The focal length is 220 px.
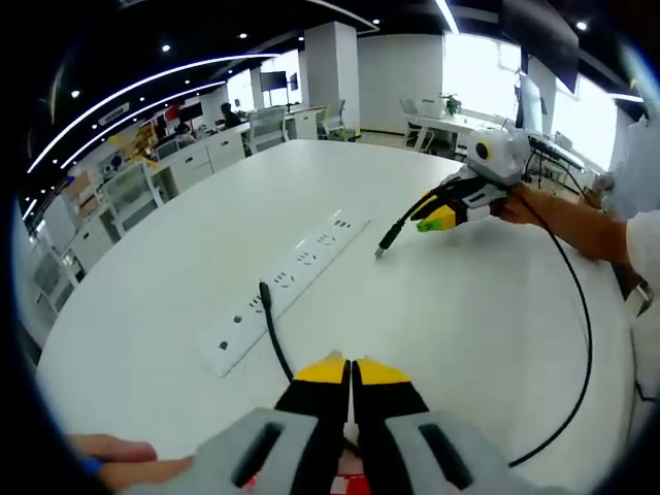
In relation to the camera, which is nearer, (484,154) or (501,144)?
(501,144)

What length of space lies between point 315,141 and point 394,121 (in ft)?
14.95

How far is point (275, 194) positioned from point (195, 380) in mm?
380

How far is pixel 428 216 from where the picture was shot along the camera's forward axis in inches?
9.97

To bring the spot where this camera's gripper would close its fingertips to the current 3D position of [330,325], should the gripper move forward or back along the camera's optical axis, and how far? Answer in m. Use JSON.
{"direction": "forward", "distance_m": 0.080}

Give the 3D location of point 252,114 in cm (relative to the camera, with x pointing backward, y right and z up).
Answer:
(-172.4, -95.9, 141.4)

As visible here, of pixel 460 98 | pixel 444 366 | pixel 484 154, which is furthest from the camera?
pixel 460 98

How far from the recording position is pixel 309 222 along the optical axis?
1.124 feet

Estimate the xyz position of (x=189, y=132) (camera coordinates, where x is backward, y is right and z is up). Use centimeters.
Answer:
(-309.6, -327.4, 253.2)

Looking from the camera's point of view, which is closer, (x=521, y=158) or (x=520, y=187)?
(x=521, y=158)

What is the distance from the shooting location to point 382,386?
0.08 m

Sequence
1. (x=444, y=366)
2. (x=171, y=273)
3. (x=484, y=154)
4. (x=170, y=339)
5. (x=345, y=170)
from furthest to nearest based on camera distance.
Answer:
(x=345, y=170) > (x=171, y=273) > (x=484, y=154) > (x=170, y=339) > (x=444, y=366)

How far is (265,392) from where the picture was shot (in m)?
0.15

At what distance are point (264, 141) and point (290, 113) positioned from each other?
900 mm

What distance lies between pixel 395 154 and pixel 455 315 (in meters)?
0.55

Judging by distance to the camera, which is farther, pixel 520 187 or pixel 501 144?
pixel 520 187

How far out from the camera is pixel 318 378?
8.3 cm

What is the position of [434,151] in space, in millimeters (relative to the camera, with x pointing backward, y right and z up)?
(-1941, 915, 1069)

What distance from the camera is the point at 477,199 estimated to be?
23.5 centimetres

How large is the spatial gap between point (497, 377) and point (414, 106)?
2.71 meters

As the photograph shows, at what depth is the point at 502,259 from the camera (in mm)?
250

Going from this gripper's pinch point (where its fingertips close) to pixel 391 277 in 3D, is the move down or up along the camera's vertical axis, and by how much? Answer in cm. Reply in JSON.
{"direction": "up", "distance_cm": 2.3}

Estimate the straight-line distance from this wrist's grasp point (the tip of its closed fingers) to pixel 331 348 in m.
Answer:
0.07

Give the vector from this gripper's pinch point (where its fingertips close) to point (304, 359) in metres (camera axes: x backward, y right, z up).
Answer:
(-0.054, -0.035, -0.045)

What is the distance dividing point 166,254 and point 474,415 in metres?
0.51

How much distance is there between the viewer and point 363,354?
179mm

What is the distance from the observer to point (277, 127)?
2.10 meters
